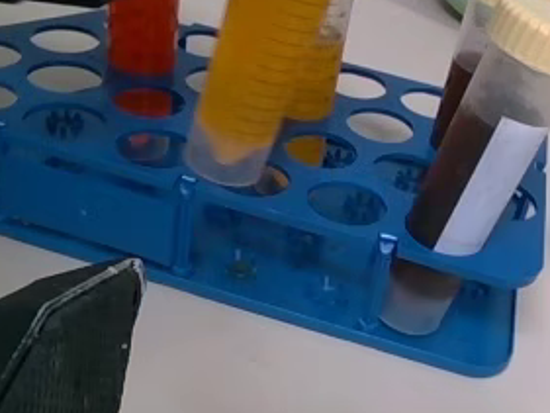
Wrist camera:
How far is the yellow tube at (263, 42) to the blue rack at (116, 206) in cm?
7.6
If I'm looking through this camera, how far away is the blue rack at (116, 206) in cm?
27.3
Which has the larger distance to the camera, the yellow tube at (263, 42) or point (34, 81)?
point (34, 81)
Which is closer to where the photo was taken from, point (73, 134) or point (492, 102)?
point (492, 102)
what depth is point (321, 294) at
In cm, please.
28.5
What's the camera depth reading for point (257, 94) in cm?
26.4
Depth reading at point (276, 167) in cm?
28.9
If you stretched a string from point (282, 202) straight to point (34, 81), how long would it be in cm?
12.2
